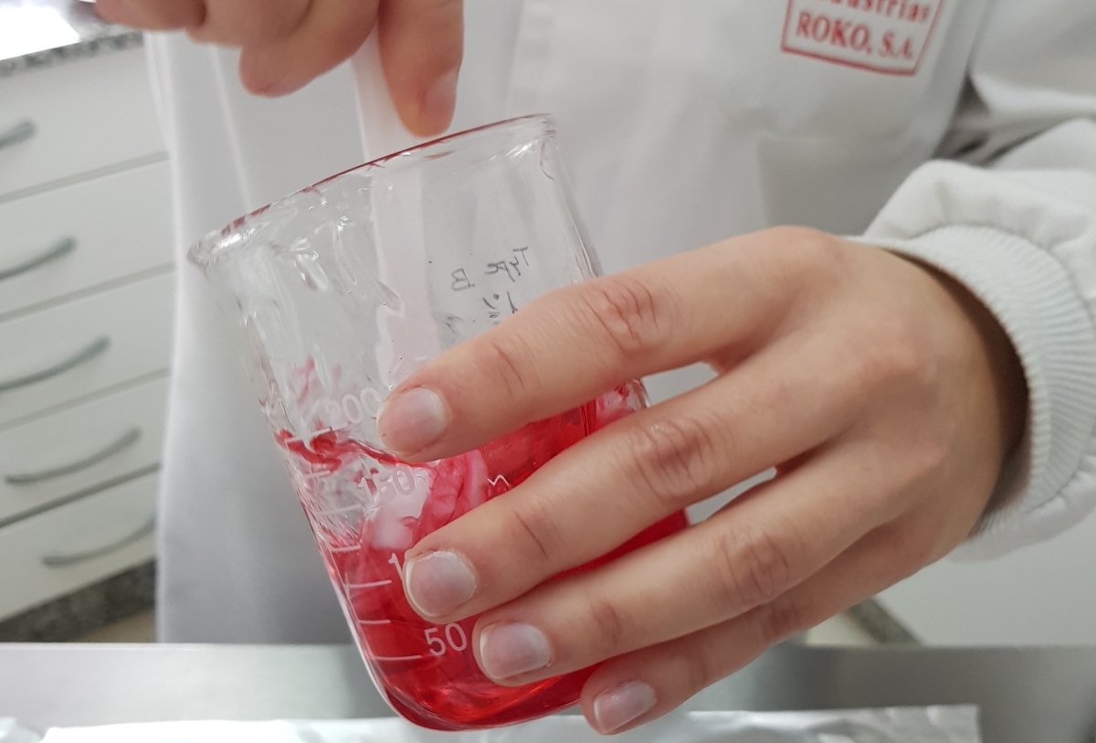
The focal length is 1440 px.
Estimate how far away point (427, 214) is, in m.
0.255
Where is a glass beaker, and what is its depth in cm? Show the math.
Location: (379, 326)
Endpoints: (396, 155), (423, 726)
Span in the image = √((423 − 396)² + (726 − 155)²) = 572 px
True span ≈ 10.4 cm
Depth = focal length × true span ÷ span in the image = 1440 × 10.4 ÷ 572 = 26.2 cm
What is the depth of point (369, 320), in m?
0.260
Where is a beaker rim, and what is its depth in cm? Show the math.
Location: (410, 157)
Endpoints: (190, 249), (548, 114)
Span in the image = √((548 − 190)² + (249 − 114)²) = 383 px
True span ≈ 6.9 cm
Depth = focal length × true span ÷ span in the image = 1440 × 6.9 ÷ 383 = 25.9 cm
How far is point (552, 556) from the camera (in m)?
0.253
